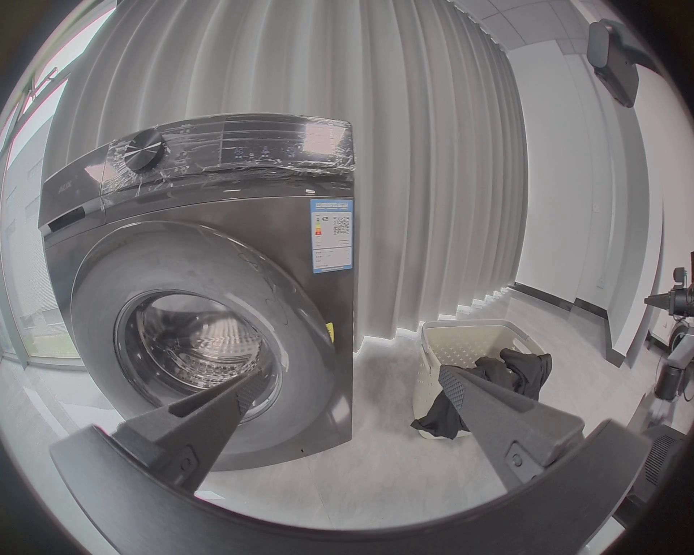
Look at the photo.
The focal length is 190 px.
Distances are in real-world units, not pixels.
(1) Distance from point x=219, y=196 to point x=409, y=145?
Solution: 835 mm
(2) Distance from point x=420, y=322 to point x=388, y=233?
Solution: 669 mm
(3) Distance from point x=363, y=285 to point x=475, y=170?
Solution: 1017 mm
(4) Estimate the camera's range to point x=409, y=145.
Solution: 710 mm
(5) Please report the distance between the lens and point x=420, y=322.
Solution: 1187 mm
(6) Who's farther from the camera here, point x=388, y=233 or point x=219, y=196?
Solution: Point x=388, y=233
(7) Give me the range from the camera to point x=363, y=285.
Solution: 881 mm
